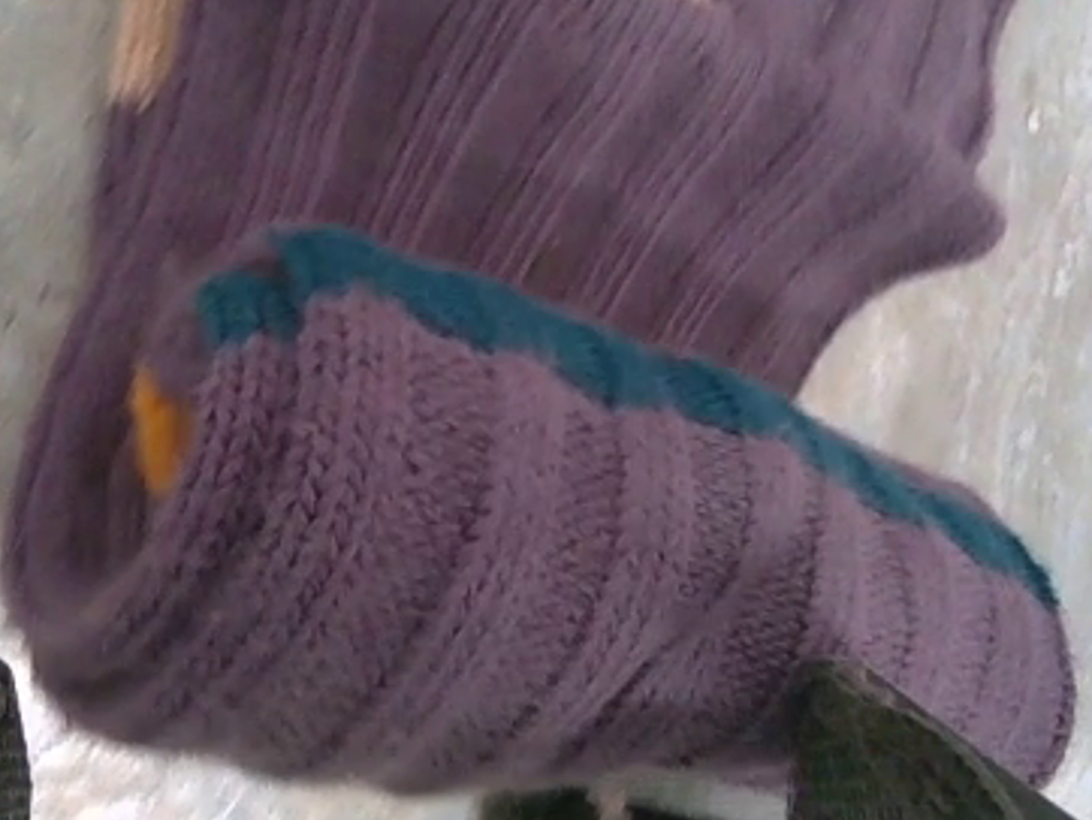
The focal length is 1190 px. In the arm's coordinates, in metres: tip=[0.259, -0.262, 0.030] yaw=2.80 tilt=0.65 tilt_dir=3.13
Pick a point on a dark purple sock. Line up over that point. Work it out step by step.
Dark purple sock: at (553, 501)
Spot straight below the gripper: (414, 731)
Error right in the image ≈ 0.003 m
Error up in the image ≈ 0.023 m
Image right, in the arm's axes = (cos(yaw), sin(yaw)) = (cos(2.80), sin(2.80)) = (-0.942, 0.335)
Image up, in the arm's axes = (-sin(yaw), cos(yaw)) = (-0.335, -0.942)
Move = error right · image right + error up · image up = 0.003 · (-0.942, 0.335) + 0.023 · (-0.335, -0.942) = (-0.011, -0.021) m
New position = tip + move = (0.259, -0.262) + (-0.011, -0.021) = (0.248, -0.283) m
Distance to move = √((-0.011)² + (-0.021)²) = 0.024 m
Lined up before moving (within 0.02 m)? 0.024 ≥ 0.02, so no
